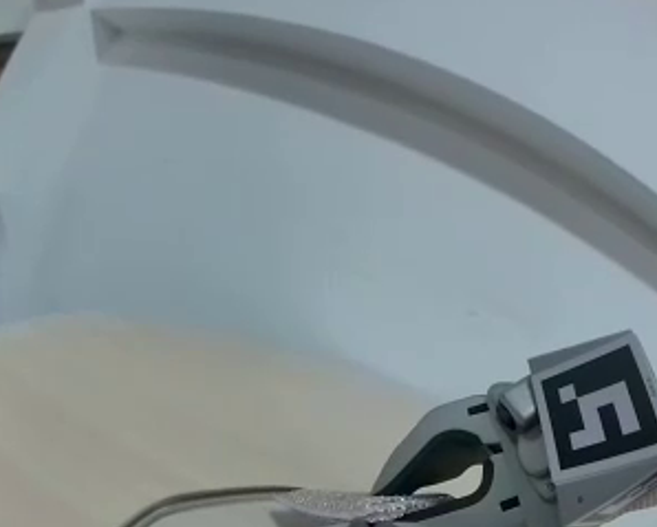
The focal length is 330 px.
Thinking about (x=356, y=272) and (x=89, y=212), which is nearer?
(x=356, y=272)

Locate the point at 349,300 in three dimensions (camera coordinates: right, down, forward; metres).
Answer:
(0.055, 0.099, 0.889)

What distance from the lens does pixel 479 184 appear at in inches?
33.52

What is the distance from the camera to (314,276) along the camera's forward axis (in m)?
0.92

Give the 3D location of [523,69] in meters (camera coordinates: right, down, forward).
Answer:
(0.448, -0.502, 0.717)

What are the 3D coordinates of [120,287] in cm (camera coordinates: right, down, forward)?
(-70.5, 5.3, 106.7)

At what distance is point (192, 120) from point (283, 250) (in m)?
0.55

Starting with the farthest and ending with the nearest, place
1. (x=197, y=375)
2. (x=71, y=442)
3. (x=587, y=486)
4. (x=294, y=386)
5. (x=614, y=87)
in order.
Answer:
(x=614, y=87), (x=294, y=386), (x=197, y=375), (x=71, y=442), (x=587, y=486)

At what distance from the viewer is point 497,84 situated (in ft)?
2.38

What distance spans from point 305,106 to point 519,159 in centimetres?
61.4

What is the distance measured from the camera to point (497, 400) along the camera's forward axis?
18.1 centimetres

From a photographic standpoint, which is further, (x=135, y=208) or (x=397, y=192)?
(x=135, y=208)

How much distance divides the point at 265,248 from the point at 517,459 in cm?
86.7

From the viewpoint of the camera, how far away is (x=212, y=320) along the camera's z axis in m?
0.97

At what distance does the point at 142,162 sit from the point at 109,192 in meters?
0.17

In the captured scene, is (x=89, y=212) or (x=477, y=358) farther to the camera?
(x=89, y=212)

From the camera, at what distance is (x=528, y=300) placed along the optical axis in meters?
0.79

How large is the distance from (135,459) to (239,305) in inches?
28.90

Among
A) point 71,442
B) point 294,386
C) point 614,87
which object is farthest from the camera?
point 614,87

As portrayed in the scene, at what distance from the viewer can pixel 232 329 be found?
0.95 metres

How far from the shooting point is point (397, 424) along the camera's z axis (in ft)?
1.75

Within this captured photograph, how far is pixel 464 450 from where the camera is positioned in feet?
0.65

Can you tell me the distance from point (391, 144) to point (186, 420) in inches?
32.87
